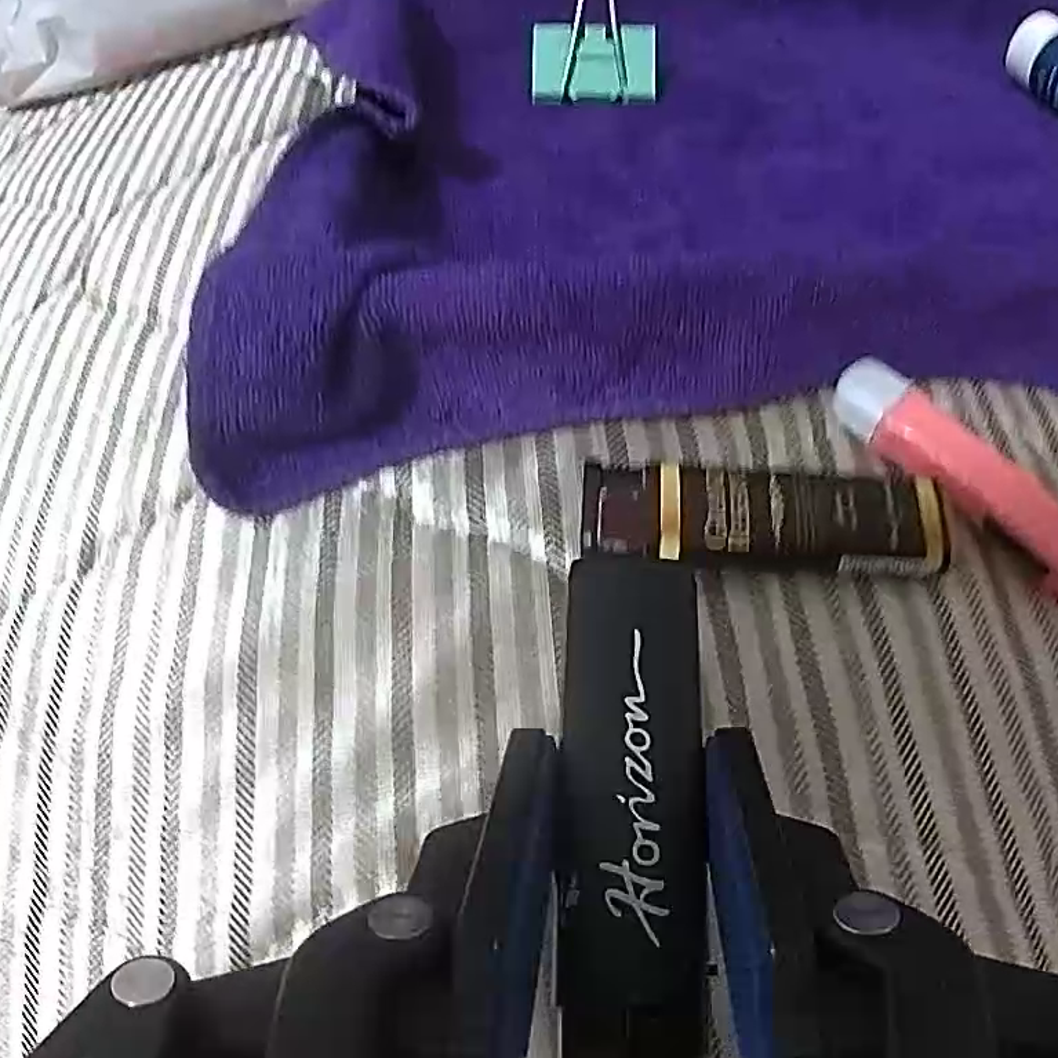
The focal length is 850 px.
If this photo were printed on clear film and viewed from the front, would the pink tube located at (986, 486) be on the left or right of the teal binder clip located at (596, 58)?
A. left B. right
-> B
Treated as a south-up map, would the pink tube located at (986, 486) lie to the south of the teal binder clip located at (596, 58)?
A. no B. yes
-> A
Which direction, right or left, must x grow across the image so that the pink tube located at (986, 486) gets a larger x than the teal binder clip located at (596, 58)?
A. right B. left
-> A
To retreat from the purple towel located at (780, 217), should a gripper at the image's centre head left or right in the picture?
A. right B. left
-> B
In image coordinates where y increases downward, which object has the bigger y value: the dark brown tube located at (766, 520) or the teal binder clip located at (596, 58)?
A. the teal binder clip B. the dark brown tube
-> B
